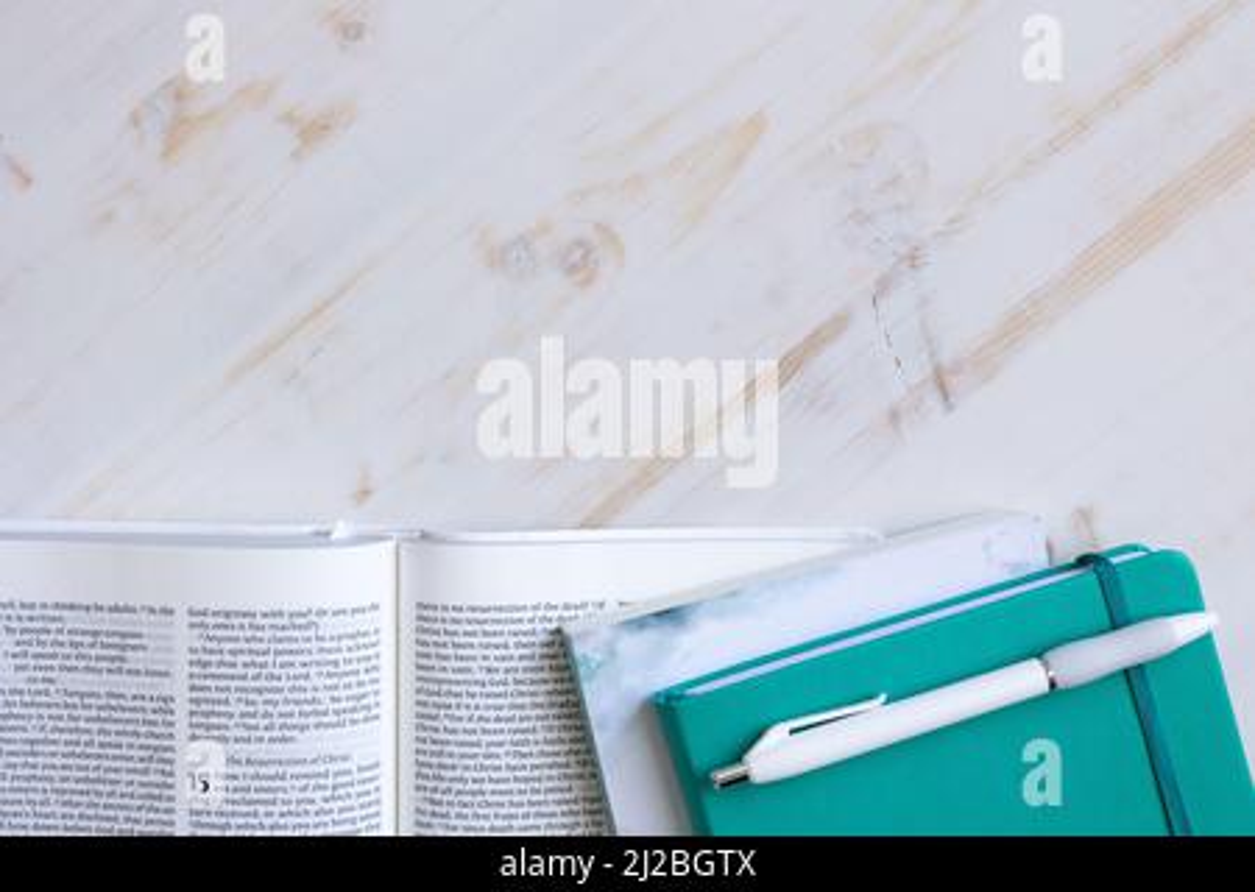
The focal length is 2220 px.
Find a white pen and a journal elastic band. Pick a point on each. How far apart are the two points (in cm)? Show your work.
White pen: at (952, 703), depth ≈ 59.9 cm
Journal elastic band: at (1142, 695), depth ≈ 61.8 cm
Difference in the image plane ≈ 5.6 cm
Depth difference = 61.8 - 59.9 = 1.9 cm
Straight-line distance = √(difference in the image plane² + depth difference²) = √(5.6² + 1.9²) = 5.9 cm
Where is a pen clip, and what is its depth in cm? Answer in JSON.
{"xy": [812, 723], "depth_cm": 59.8}
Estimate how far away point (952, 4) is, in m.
0.623
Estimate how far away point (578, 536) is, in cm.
61.6
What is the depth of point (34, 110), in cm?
61.5
